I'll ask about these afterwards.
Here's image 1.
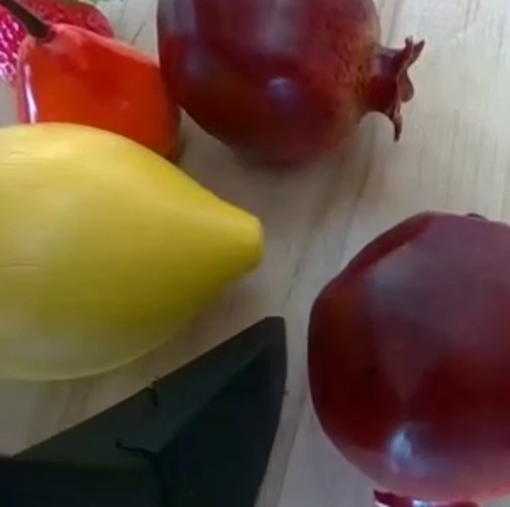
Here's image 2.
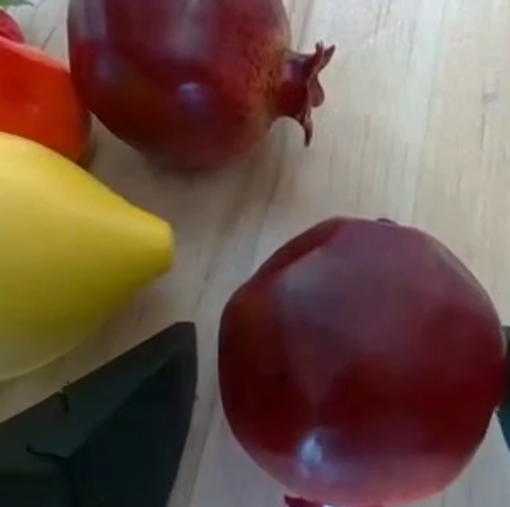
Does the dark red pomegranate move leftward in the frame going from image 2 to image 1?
no
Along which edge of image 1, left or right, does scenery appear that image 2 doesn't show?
left
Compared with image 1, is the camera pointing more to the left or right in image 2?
right
